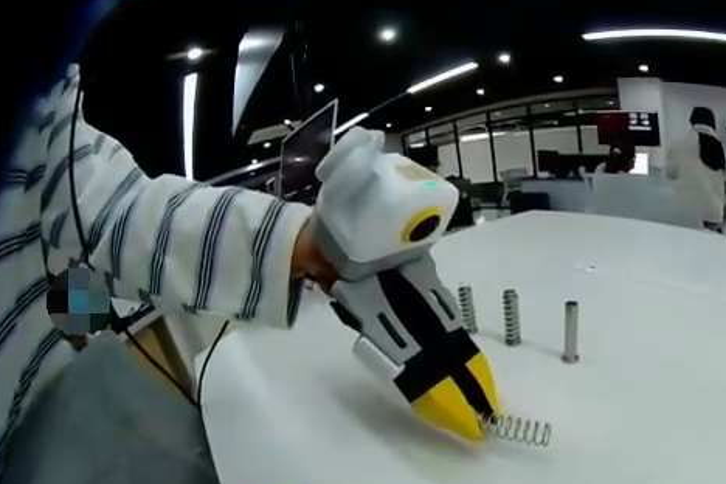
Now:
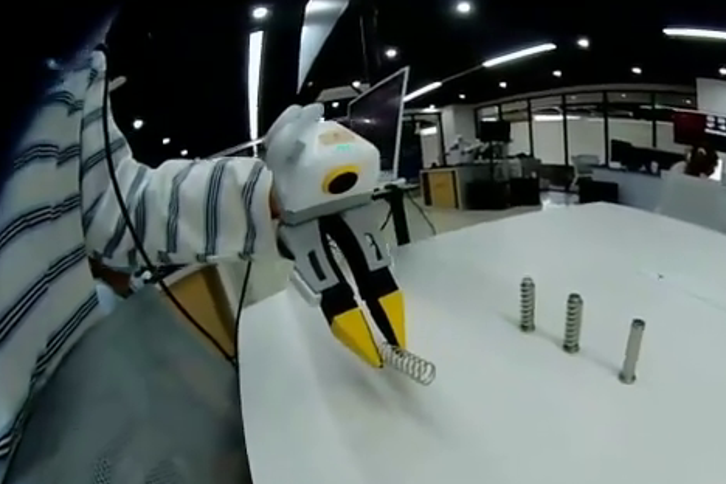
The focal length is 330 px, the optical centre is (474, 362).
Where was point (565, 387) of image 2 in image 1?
[512, 376]
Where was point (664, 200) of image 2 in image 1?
[593, 201]
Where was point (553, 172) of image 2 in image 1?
[483, 190]
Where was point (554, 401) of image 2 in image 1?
[504, 389]
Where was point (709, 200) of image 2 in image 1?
[638, 194]
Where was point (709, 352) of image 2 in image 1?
[649, 325]
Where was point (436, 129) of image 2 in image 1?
hidden
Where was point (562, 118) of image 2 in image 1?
[488, 136]
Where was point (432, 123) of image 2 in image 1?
hidden
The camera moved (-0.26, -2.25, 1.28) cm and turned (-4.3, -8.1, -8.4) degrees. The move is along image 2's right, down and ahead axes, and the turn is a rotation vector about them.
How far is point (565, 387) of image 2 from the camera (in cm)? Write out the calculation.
In image 1: (512, 376)
Lens distortion: small
With the camera's turn undone = (512, 376) rotated by (4.3, 8.1, 8.4) degrees = (559, 360)
Parallax in y = 360 − 387 = -27 px
Pixels from centre = 360 − 362 = -2 px
Depth = (focal length × move down − pixels from centre × move ahead) / parallax = (330 × (-2.25) − (-2) × 1.28) / (-27) = (-742.5 − (-2.56)) / (-27) = -739.94 / (-27) = 27.4 cm
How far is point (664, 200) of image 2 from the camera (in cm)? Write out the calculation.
In image 1: (593, 201)
Lens distortion: too large to triangulate
Depth by eye ≈ 94.8 cm
